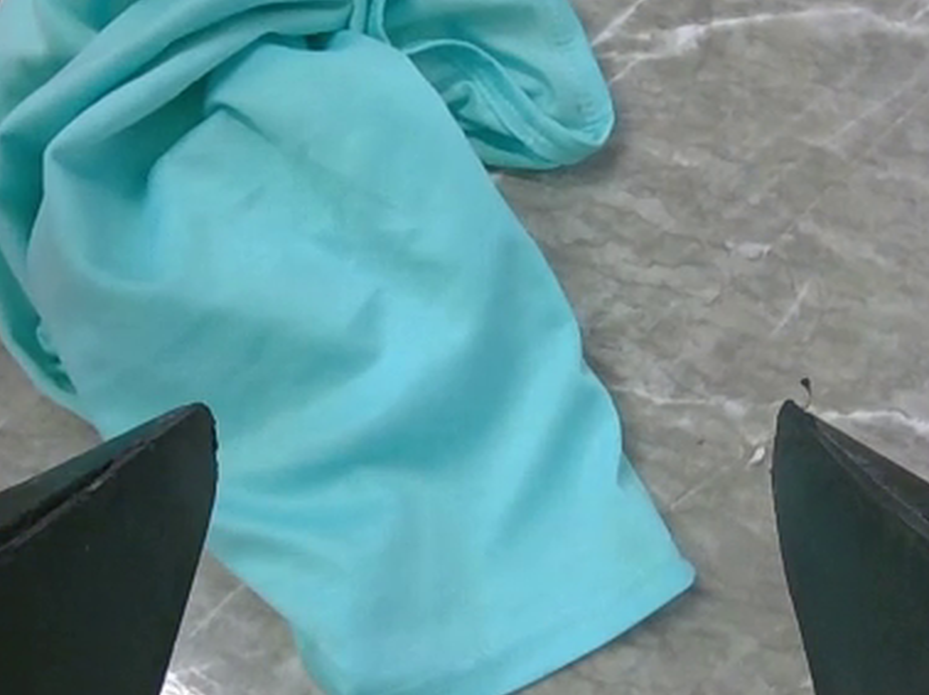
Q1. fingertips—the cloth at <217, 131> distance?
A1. 23.8 cm

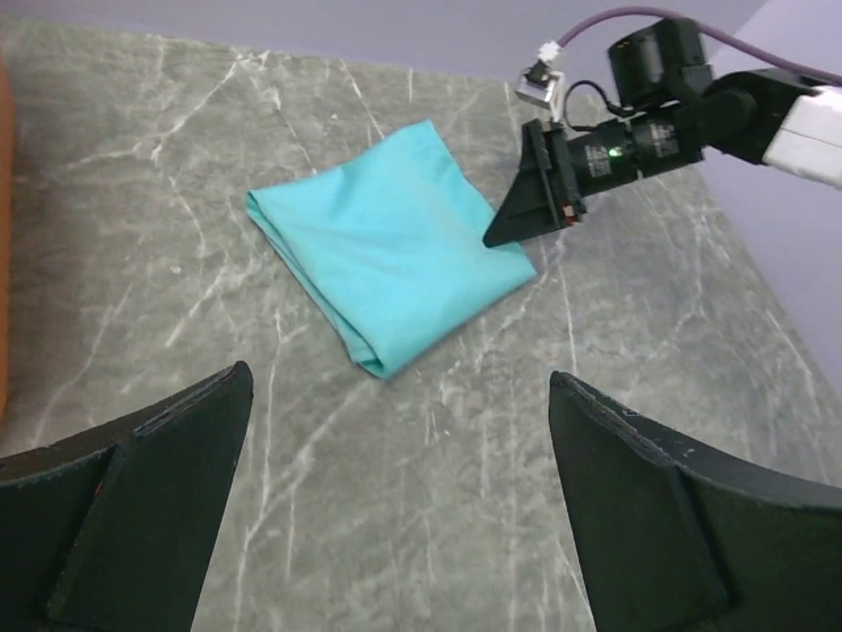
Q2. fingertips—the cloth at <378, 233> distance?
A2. 33.5 cm

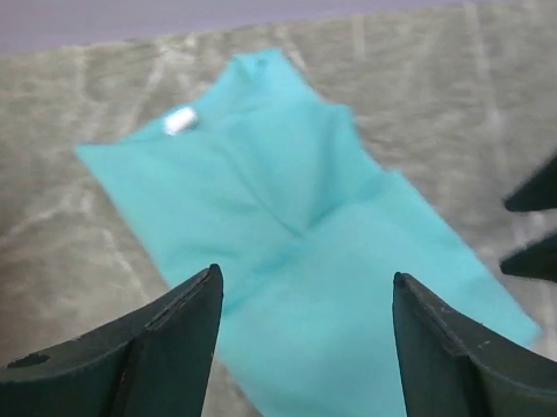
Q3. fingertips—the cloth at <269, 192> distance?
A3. 26.5 cm

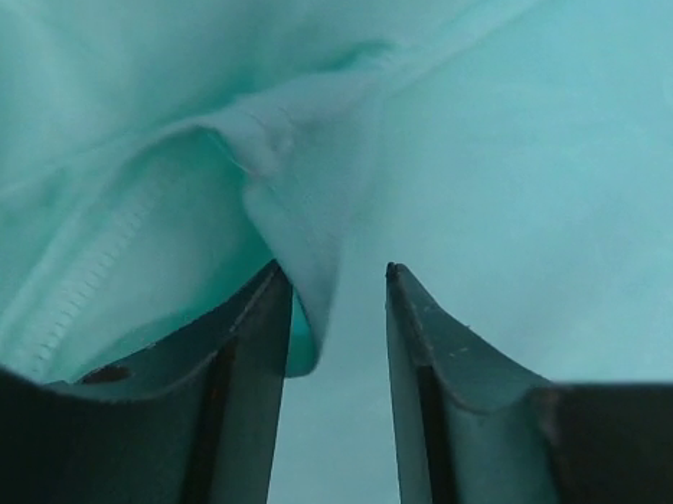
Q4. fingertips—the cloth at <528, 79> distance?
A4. 9.7 cm

